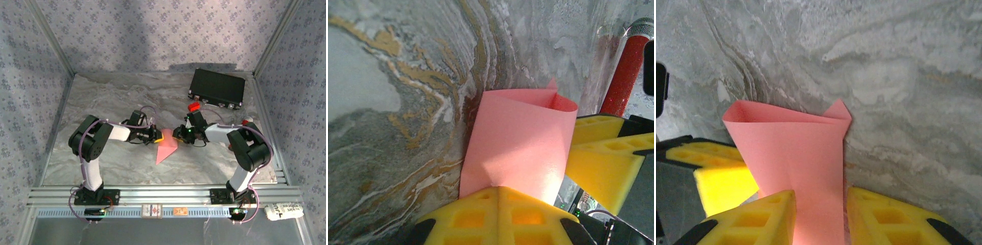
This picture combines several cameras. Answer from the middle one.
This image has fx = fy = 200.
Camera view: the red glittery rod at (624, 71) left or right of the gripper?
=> right
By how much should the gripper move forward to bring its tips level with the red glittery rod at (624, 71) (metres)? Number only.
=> 0.309
